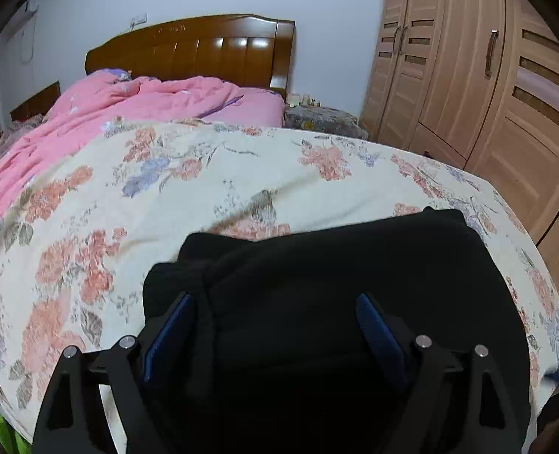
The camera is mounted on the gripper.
| the spot at pixel 295,149/the spot at pixel 374,274 farther from lens | The spot at pixel 295,149. |
| the spot at pixel 192,160/the spot at pixel 387,335 farther from lens | The spot at pixel 192,160. |
| the spot at pixel 217,304/the spot at pixel 388,89 farther from lens | The spot at pixel 388,89. |
